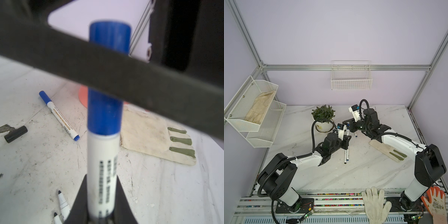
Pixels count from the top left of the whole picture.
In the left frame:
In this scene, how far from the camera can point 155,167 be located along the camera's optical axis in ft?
1.03

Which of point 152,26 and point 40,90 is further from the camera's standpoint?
point 40,90

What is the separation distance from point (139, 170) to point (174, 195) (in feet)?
0.30

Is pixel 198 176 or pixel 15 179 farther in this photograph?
pixel 198 176

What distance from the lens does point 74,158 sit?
0.24 metres

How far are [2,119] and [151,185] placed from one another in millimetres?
324

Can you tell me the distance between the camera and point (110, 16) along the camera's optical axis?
0.50m

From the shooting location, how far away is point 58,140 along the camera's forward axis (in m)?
0.24

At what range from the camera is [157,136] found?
0.36 meters

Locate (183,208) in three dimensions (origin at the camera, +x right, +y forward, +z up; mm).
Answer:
(148, 282, -191)

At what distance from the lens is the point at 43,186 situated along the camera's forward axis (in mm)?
194

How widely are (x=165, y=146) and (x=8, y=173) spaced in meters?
0.35

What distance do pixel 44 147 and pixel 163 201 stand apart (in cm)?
26.0

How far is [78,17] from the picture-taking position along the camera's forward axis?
1.382 feet

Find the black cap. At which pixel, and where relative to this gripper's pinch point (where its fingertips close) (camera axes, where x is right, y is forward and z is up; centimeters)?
[15,134], offset (-16.0, 11.4, 1.3)

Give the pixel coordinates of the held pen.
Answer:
(103, 155)

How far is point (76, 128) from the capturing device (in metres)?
0.28

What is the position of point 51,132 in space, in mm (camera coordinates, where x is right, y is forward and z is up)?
(-124, 248, -38)

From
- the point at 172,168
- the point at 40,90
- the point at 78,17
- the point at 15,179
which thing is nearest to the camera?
the point at 15,179
